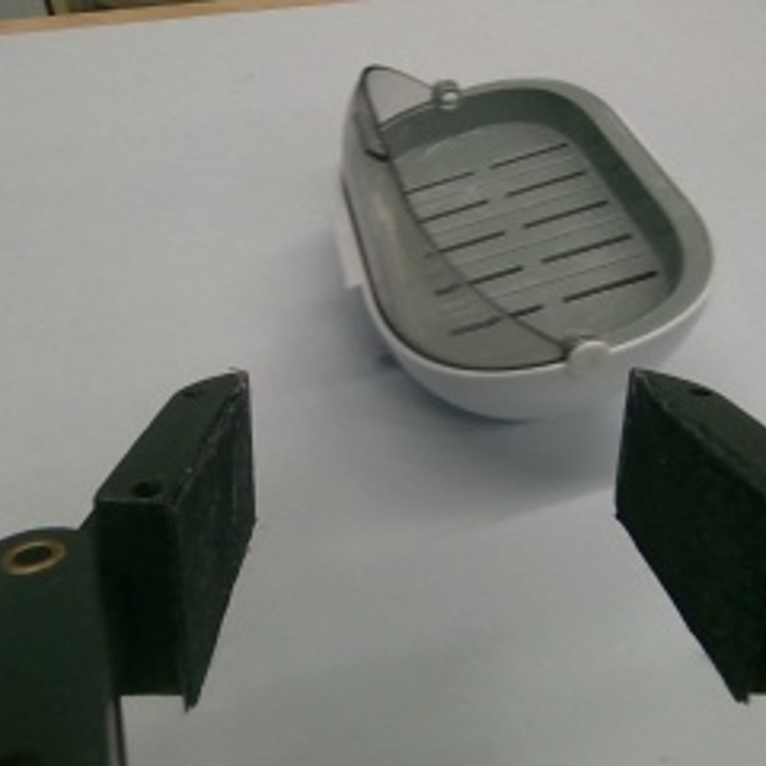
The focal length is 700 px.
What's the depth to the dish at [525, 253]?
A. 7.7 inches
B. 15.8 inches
A.
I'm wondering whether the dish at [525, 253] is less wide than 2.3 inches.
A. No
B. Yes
A.
